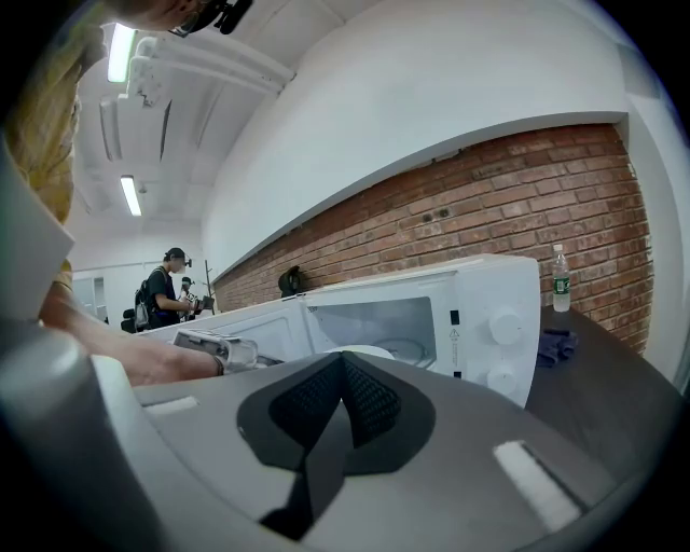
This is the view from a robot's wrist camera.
Give an estimate of the distance between the spot at pixel <294, 152> and the spot at pixel <202, 217>. Report lengths in centimetres. No need to be exact. Leave out the unit.
412

Work out which of the spot at pixel <202, 217> and the spot at pixel <317, 135> is closer to the camera.
spot at pixel <317, 135>

Looking at this photo, what's the depth of the spot at pixel <211, 263>? Report lengths in centimetres. No need to be exact. Leave out the unit.
268

What's the straight distance from the spot at pixel <400, 294> over to the spot at pixel <211, 263>? Report lengths in centimetres. No need to be exact. Leave out the unit.
365

is the spot at pixel <352, 218> more distant from the lens than the spot at pixel <400, 294>
Answer yes or no.
Yes

At what distance from the camera does the spot at pixel <436, 195> appear? Report lengths in centimetres. No need to be exact. Leave out the unit.
61

